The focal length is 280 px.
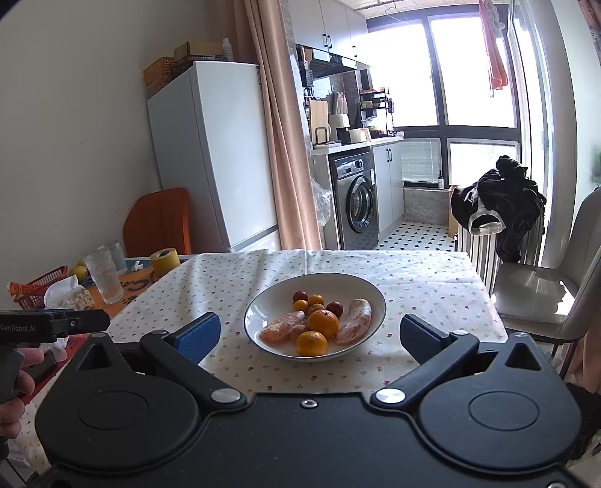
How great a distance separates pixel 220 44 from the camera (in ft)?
3.667

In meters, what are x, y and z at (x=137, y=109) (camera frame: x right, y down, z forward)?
(-0.961, -0.778, 1.222)

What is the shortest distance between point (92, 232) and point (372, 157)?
206.9cm

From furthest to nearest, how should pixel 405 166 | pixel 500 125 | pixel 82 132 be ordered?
pixel 405 166 → pixel 500 125 → pixel 82 132

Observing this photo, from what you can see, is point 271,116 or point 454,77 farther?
point 454,77

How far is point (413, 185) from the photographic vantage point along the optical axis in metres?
2.811

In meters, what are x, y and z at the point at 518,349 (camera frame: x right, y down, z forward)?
(0.070, 0.034, 0.069)

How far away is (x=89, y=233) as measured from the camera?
112.4 cm

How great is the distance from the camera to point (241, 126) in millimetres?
1200

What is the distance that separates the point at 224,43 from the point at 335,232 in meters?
1.379

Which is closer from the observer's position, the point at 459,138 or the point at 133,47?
the point at 133,47

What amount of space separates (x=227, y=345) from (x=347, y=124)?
2263mm

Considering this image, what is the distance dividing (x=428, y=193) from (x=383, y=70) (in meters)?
1.442

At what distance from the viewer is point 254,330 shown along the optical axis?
0.388 metres

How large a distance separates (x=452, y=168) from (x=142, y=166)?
8.922ft

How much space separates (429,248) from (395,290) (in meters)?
1.960

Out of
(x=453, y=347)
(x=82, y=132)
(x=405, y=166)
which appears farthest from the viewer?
(x=405, y=166)

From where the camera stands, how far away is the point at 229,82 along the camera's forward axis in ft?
3.564

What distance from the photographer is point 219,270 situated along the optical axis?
26.18 inches

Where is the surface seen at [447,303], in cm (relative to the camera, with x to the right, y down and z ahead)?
(22.7, 9.1, 41.0)

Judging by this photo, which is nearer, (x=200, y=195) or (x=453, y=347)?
(x=453, y=347)

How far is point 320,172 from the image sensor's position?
5.817 feet

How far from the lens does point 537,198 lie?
87.7cm
